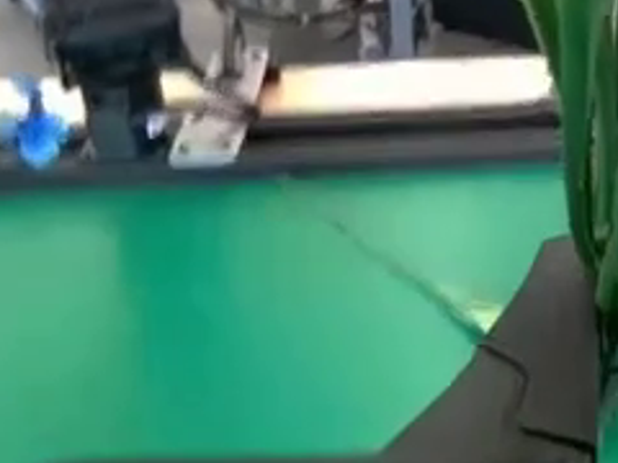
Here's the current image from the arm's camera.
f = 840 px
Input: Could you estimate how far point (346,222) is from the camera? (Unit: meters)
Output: about 0.590 m
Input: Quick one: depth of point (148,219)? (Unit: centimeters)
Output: about 62.5 cm
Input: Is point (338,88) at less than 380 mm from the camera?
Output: nope
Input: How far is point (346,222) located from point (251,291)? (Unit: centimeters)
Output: about 8.7 cm
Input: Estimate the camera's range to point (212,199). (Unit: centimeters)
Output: about 63.7 cm
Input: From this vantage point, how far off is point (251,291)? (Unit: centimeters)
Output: about 54.4 cm
